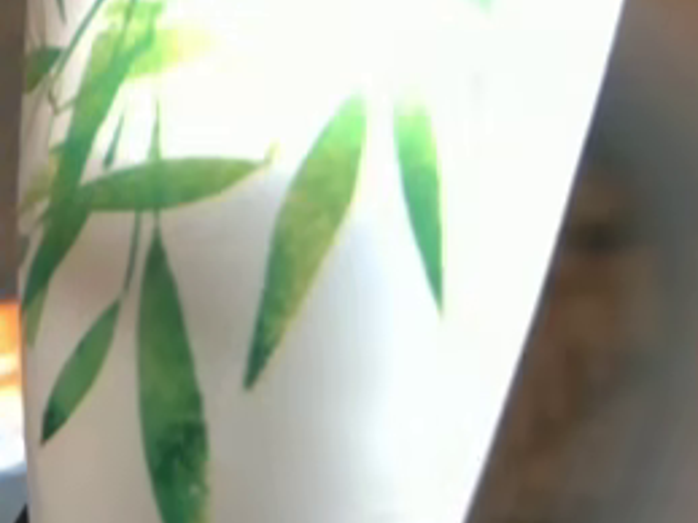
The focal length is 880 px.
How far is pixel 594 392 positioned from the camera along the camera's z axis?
49.4 cm

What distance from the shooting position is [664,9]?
50.0cm

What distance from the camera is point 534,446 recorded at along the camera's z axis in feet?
1.549

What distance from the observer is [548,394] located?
0.489 m

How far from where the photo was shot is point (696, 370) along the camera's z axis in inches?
20.11

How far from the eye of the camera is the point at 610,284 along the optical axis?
53.3 cm

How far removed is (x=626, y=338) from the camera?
1.692ft
